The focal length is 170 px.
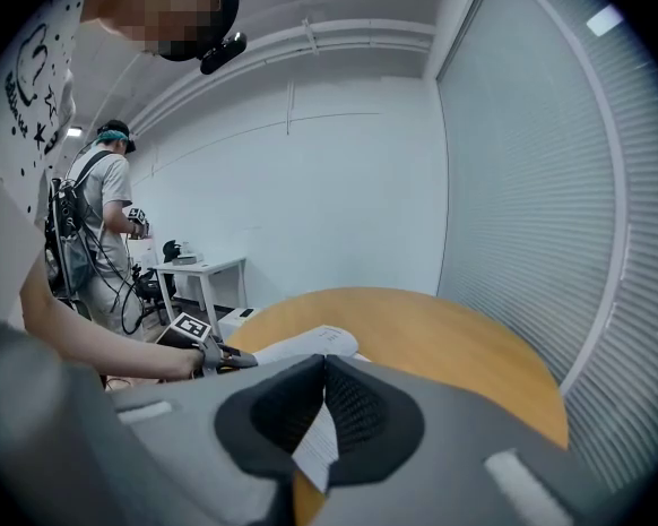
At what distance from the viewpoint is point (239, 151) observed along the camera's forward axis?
1.623m

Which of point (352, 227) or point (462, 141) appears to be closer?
point (462, 141)

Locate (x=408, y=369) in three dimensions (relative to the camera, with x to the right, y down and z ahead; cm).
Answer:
(20.2, 26.3, 36.2)

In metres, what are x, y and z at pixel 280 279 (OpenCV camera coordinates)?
(-0.521, 0.182, 1.808)

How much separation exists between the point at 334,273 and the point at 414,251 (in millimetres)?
766

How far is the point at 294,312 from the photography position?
64.4 centimetres

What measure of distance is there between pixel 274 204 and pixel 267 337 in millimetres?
1497

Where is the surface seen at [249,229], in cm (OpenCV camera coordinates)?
(-87.3, -38.2, 177.3)

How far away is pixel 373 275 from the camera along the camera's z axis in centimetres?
157.1

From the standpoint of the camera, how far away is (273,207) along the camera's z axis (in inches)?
65.95

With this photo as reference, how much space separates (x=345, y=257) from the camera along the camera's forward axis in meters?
1.605

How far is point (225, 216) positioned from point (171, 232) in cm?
116.3

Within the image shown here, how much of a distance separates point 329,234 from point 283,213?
1.714 ft

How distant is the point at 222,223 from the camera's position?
1.826 m

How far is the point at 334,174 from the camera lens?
149.7 cm

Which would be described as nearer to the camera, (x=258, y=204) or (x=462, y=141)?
(x=462, y=141)

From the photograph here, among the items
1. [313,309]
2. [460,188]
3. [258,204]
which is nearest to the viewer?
[313,309]

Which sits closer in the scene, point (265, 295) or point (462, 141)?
point (462, 141)

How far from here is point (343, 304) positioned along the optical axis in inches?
28.66

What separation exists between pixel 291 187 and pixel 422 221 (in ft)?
4.100

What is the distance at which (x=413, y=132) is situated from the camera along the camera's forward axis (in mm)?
1267

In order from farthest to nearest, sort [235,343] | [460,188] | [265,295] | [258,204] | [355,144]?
[265,295]
[258,204]
[355,144]
[460,188]
[235,343]

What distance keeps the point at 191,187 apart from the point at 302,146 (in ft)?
5.171
